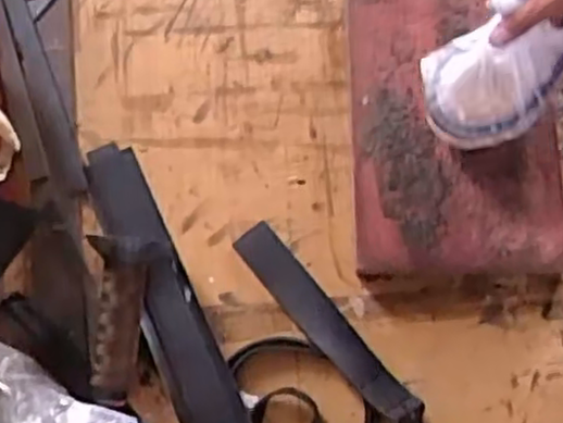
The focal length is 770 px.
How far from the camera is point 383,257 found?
2.256ft

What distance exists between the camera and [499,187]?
71.8 centimetres

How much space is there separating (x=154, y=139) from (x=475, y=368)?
37.1cm

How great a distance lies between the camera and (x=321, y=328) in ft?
2.286

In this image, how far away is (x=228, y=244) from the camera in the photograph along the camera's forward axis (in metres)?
0.724

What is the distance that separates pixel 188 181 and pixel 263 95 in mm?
116

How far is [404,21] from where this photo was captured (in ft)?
2.473

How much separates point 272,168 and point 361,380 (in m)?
0.217

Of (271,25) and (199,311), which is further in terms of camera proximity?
(271,25)

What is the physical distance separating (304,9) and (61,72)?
0.256 meters

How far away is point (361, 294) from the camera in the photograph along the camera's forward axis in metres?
0.713

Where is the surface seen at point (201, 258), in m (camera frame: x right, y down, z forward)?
(-0.075, 0.044, 0.721)

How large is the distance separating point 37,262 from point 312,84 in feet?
1.039

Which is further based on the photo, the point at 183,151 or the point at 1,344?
the point at 183,151

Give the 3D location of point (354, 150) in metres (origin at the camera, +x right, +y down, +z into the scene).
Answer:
(0.069, -0.057, 0.726)

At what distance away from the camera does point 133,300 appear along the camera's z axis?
2.198ft

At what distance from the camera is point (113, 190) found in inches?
29.17

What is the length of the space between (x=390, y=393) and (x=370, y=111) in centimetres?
26.0

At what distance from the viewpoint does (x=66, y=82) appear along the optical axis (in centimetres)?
76.9

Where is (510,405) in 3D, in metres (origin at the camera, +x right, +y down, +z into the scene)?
(0.204, 0.172, 0.688)

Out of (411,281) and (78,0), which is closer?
(411,281)
